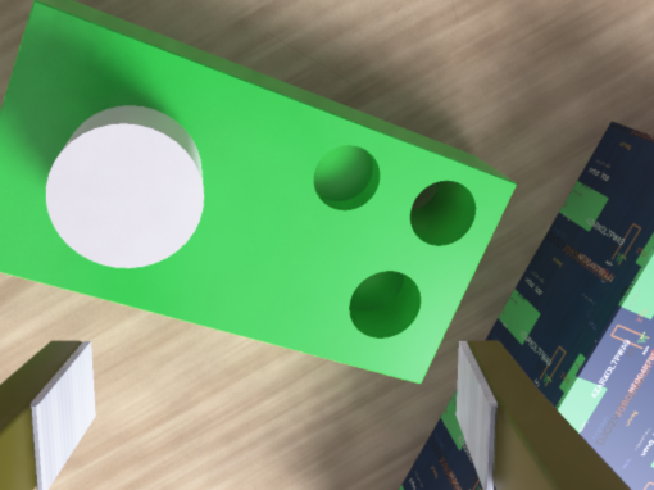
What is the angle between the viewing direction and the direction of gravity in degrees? 25 degrees
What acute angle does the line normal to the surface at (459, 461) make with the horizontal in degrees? 0 degrees
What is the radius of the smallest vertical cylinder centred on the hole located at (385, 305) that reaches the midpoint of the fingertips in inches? 2 inches
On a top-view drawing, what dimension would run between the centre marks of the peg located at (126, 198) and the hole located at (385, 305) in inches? 4 inches
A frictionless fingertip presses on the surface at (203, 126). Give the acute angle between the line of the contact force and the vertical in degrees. 0 degrees
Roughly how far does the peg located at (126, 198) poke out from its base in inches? 1 inch
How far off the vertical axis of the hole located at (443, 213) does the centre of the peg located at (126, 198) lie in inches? 4 inches
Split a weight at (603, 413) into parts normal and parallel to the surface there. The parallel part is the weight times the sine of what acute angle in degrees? 0 degrees
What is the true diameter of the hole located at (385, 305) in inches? 1 inch
